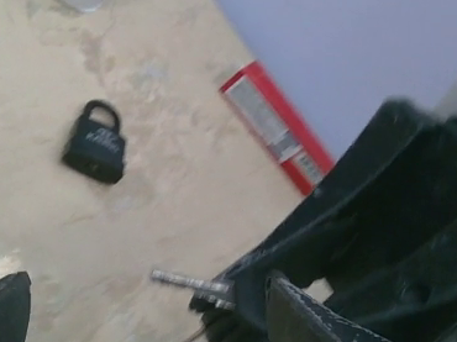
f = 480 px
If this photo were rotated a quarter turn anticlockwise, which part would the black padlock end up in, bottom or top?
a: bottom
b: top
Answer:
a
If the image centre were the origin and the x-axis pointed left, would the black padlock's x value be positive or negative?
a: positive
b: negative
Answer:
a
